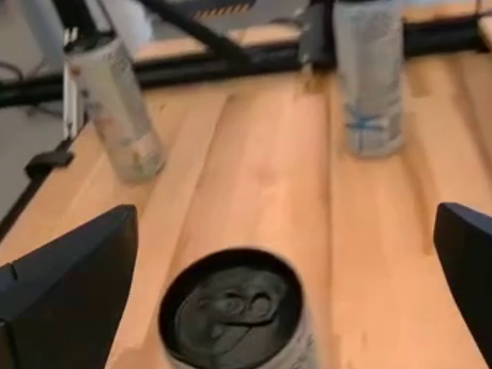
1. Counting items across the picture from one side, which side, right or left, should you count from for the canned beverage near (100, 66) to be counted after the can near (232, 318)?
right
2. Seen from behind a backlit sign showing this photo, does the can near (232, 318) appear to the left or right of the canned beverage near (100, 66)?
left
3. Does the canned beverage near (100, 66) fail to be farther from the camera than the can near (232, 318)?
no
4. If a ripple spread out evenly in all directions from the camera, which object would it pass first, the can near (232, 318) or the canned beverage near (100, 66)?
the can
